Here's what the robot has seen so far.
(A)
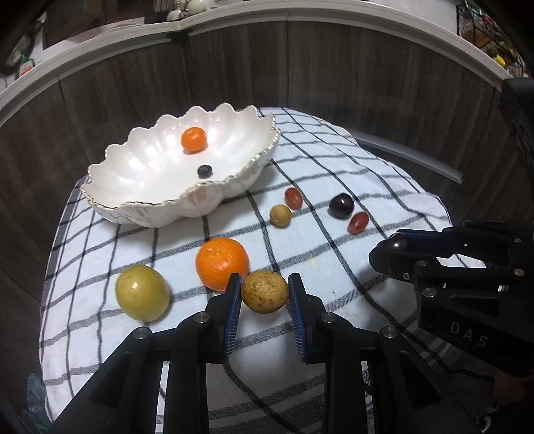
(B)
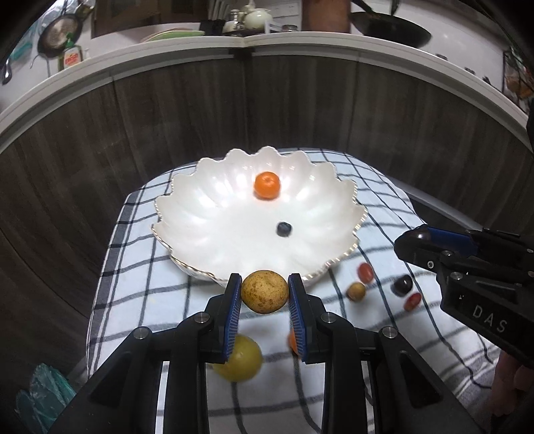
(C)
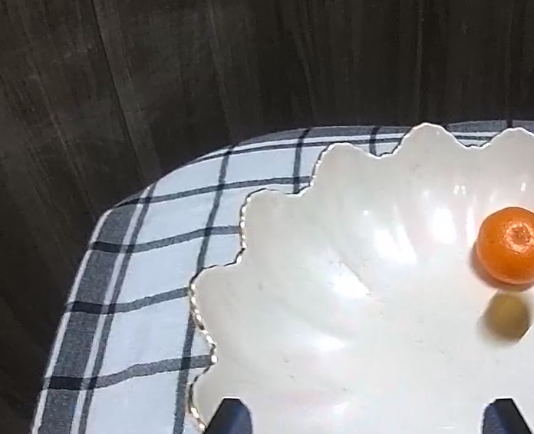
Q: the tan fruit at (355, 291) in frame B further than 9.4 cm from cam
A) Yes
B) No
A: A) Yes
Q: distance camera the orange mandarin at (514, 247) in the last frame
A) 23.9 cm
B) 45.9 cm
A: A) 23.9 cm
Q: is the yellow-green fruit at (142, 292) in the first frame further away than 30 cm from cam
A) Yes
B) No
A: B) No
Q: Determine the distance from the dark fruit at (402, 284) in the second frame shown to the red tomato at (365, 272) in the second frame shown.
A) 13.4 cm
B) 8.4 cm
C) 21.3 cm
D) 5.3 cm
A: D) 5.3 cm
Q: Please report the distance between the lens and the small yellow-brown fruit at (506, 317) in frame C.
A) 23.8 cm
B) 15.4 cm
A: A) 23.8 cm
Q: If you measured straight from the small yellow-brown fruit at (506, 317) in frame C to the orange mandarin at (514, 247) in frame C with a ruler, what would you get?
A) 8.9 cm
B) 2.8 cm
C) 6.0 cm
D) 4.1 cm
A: D) 4.1 cm
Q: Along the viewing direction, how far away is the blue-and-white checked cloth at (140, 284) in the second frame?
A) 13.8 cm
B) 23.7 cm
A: B) 23.7 cm
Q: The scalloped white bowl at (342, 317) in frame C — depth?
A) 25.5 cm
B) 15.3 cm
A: A) 25.5 cm
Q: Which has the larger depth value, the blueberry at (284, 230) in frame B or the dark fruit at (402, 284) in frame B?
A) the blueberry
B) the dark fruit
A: A) the blueberry
